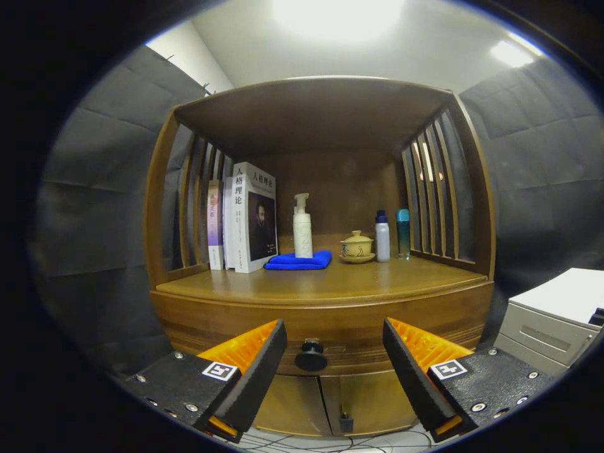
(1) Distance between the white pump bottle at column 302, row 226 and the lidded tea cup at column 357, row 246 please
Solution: About 0.142 m.
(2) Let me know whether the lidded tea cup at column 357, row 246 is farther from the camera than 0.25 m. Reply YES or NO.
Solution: YES.
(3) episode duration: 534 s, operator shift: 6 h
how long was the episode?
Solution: The episode lasted 534 s.
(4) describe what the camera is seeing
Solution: A fisheye view of a wooden cabinet with books, bottles, a folded cloth and a lidded cup on its shelf, with two gripper jaws in front.
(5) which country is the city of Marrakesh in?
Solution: Morocco
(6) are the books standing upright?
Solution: Yes, they are upright
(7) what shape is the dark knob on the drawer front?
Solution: Round
